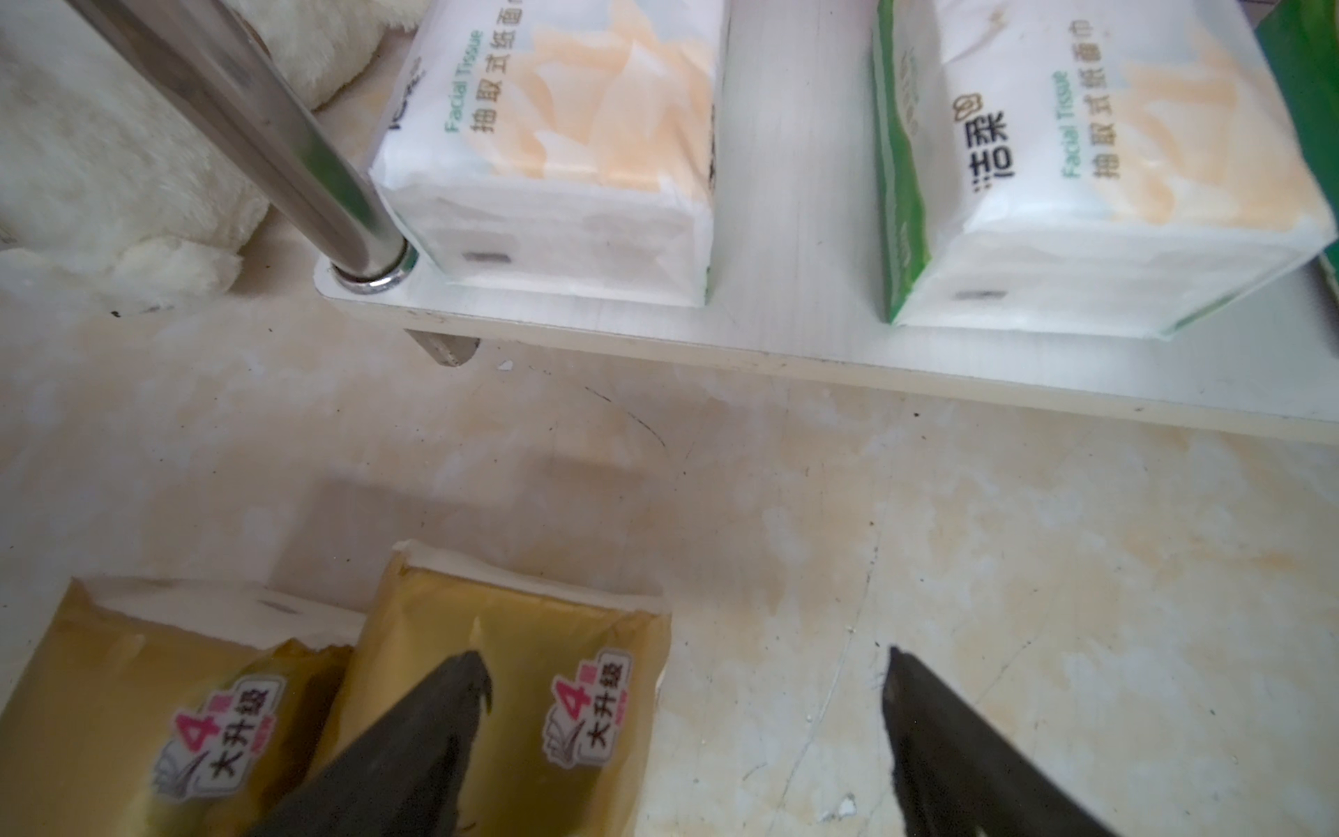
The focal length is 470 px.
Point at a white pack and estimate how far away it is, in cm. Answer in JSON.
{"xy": [541, 164], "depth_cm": 11.5}
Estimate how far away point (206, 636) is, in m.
0.127
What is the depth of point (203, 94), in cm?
10.7
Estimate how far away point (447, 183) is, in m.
0.120
